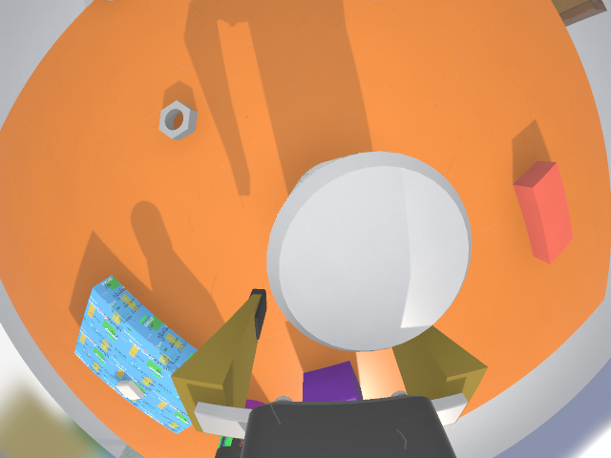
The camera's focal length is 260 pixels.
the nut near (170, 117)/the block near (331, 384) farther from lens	the block
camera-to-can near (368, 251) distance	3 in
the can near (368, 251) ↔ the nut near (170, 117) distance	7 in
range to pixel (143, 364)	8 in
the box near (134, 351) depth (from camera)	7 in
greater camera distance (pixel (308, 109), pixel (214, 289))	pixel (214, 289)
